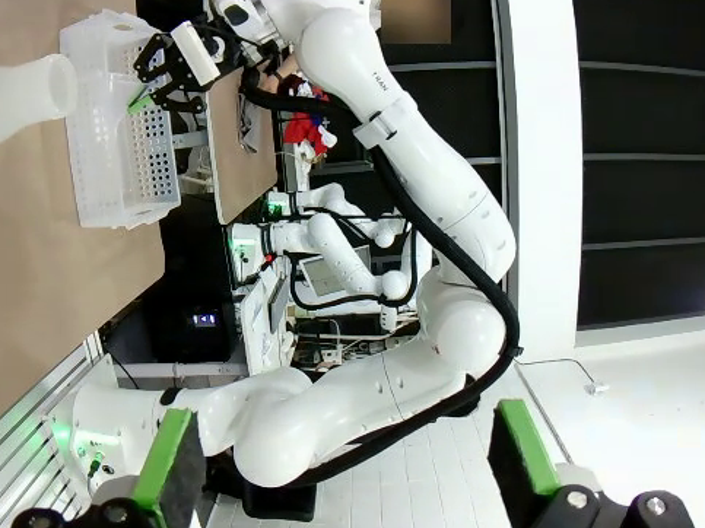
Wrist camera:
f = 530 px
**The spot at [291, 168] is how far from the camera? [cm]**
Roughly 377 cm

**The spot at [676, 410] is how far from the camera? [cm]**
Roughly 334 cm

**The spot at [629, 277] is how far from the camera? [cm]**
Roughly 460 cm

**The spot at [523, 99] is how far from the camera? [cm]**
Roughly 409 cm

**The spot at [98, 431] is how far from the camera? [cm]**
Roughly 74 cm

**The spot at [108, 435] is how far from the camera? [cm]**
Roughly 74 cm

